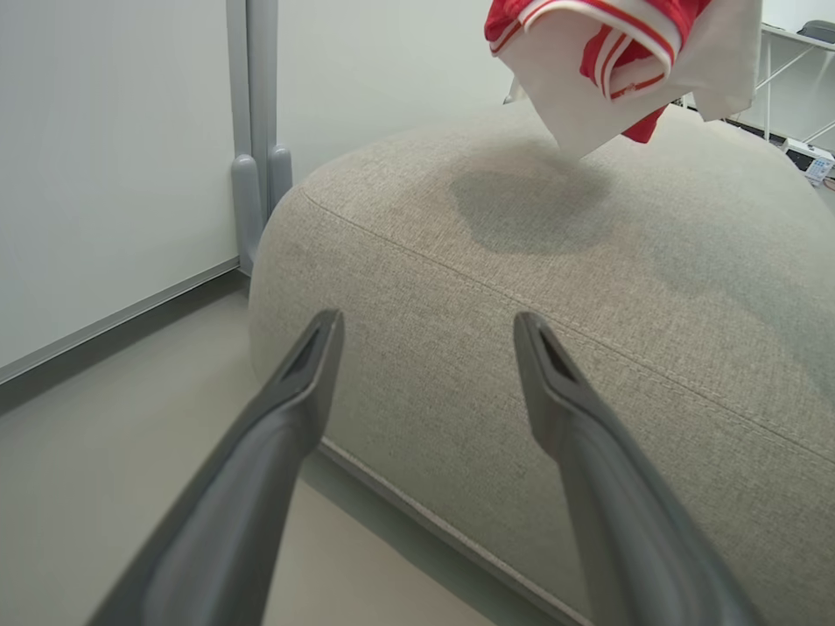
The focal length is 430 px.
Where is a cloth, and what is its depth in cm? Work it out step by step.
Pixel: (608, 58)
Edge pixels: (517, 78), (755, 78)
Apparent span = 755 - 517 = 238 px
True span ≈ 13.9 cm
Depth = focal length * true span / apparent span = 430 * 13.9 / 238 = 25.1 cm
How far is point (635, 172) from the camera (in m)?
0.419
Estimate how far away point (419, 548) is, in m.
0.452
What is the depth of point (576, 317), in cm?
26.8
